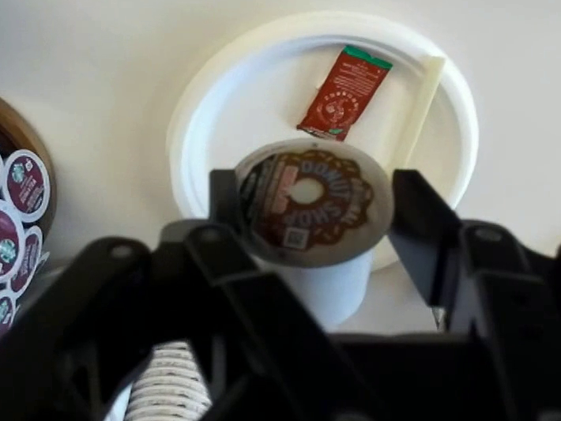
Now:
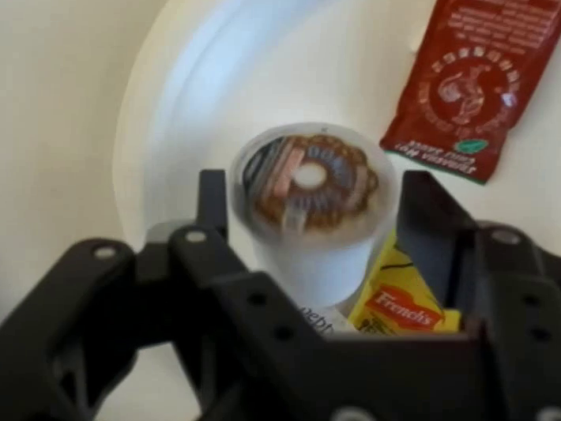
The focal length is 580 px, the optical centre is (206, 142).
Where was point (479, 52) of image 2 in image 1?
[344, 93]
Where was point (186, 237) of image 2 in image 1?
on the gripper
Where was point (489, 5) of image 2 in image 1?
[351, 75]
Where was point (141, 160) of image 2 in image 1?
[184, 130]
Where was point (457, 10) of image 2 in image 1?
[338, 76]
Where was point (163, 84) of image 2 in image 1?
[202, 96]
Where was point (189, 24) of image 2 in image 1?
[219, 70]
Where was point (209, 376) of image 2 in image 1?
on the gripper
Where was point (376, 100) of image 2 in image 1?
[297, 108]
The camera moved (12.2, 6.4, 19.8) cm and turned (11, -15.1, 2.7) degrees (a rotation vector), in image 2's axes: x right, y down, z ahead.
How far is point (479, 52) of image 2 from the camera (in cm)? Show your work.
In image 1: (344, 93)
Lens distortion: small
With the camera's turn undone = (344, 93) rotated by (-11, 15.1, -2.7) degrees = (521, 195)
Shift in y = 195 - 52 = 143 px
Pixels from centre = 195 - 142 = 53 px
Depth = (focal length * move down - pixels from centre * move ahead) / shift = (580 * 6.4 - 53 * 19.8) / 143 = (3712 - 1049.4) / 143 = 2662.6 / 143 = 18.6 cm
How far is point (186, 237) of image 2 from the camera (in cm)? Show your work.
In image 1: it moves with the camera, so can't triangulate
Estimated depth ≈ 12.4 cm
